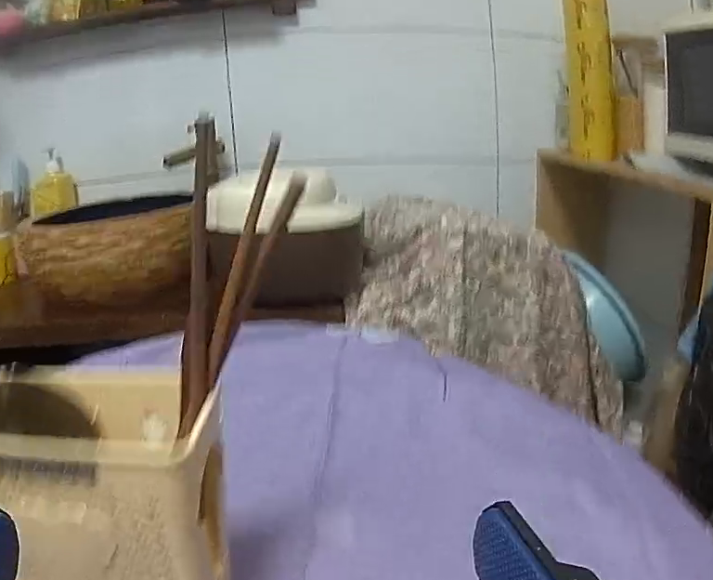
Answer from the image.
Pixel (x=706, y=99) or pixel (x=136, y=457), which one's closer? Pixel (x=136, y=457).
camera to pixel (x=122, y=181) distance pls 120.0 cm.
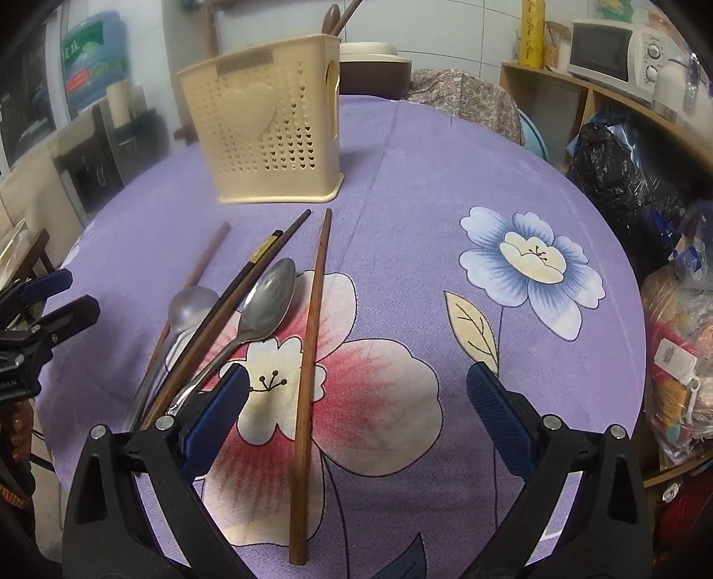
Pixel (x=422, y=116) or pixel (x=362, y=471), which one's closer? Pixel (x=362, y=471).
camera to pixel (x=425, y=445) distance pls 11.0 cm.
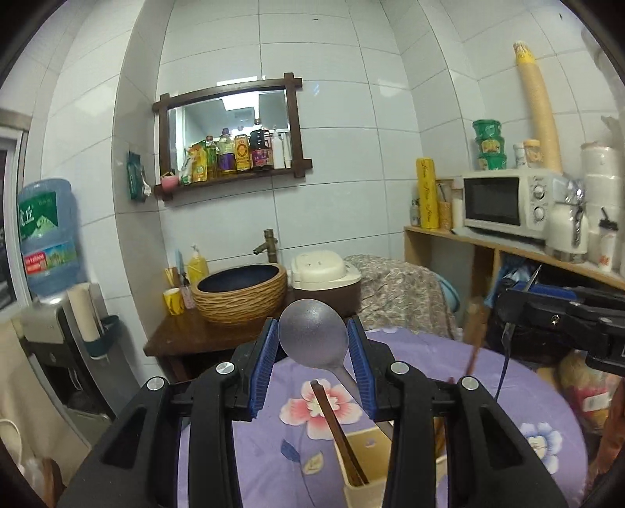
Pixel (x=376, y=149) or pixel (x=164, y=328), which one's closer? Pixel (x=164, y=328).
camera to pixel (x=158, y=192) distance pls 92.8 cm.
